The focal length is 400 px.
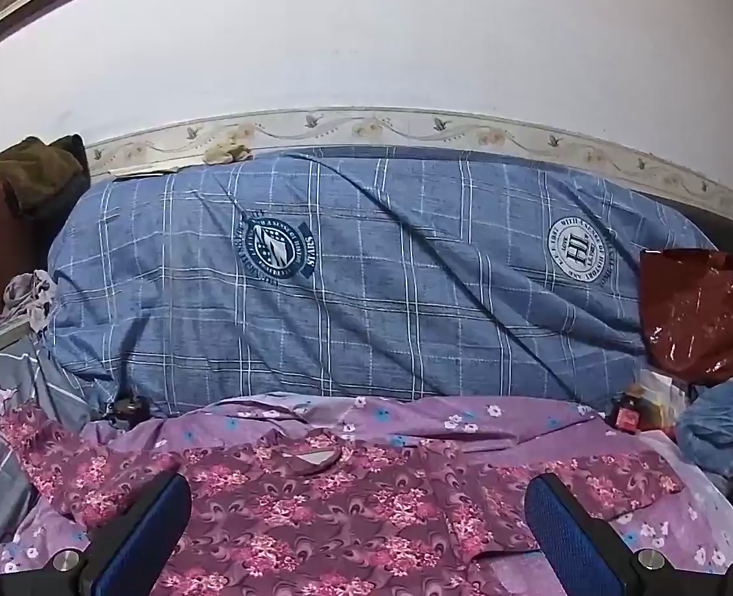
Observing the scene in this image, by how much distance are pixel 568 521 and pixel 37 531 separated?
56.0cm

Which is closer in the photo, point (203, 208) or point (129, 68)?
point (203, 208)

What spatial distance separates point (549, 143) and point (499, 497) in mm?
838

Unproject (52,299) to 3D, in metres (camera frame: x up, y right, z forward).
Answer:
(0.026, -0.651, 0.643)

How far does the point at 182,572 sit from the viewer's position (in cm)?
30.2

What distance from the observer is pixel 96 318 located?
2.069ft

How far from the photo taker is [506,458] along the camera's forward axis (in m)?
0.503

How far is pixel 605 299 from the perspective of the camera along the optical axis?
0.644 metres

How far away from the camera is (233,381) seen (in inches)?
24.64

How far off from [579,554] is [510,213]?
0.670 meters

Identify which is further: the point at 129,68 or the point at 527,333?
the point at 129,68

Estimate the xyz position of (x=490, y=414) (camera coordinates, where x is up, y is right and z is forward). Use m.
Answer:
(-0.174, 0.193, 0.575)

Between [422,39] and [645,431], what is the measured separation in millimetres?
968

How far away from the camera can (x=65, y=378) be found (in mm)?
569

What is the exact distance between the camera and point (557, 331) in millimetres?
635

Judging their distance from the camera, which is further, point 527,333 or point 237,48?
point 237,48

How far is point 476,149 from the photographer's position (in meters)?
0.883

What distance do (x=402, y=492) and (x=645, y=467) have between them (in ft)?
1.204

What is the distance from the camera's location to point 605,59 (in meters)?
0.828

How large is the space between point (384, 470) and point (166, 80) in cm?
101.5

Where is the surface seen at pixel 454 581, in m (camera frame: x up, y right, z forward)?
(-0.274, 0.090, 0.313)
